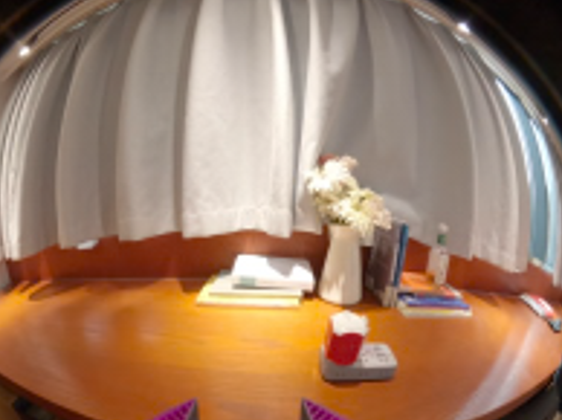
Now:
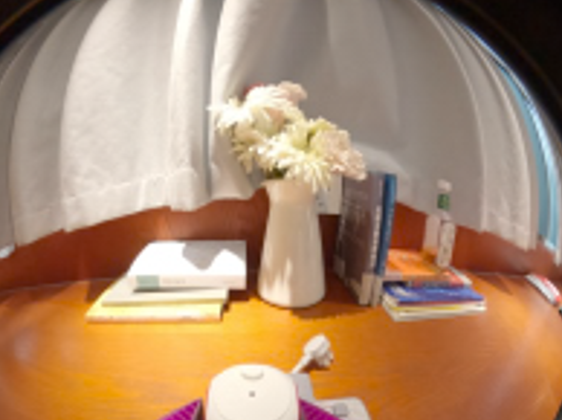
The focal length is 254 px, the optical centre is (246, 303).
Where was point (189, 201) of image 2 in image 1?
[286, 231]
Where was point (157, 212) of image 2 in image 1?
[247, 233]
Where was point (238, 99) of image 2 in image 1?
[318, 167]
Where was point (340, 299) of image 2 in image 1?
[370, 302]
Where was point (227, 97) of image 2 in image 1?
[312, 165]
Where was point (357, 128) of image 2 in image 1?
[387, 184]
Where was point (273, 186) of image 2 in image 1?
[335, 227]
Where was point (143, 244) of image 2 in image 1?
[233, 255]
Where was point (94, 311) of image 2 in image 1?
[202, 298]
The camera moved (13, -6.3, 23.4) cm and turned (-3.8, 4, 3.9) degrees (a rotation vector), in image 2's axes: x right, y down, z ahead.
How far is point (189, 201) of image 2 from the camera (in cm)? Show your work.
Same point in image 1: (286, 231)
Lens distortion: too large to triangulate
Estimated depth: about 36.6 cm
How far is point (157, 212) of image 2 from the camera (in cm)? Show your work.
Same point in image 1: (247, 233)
Lens distortion: too large to triangulate
Estimated depth: about 53.1 cm
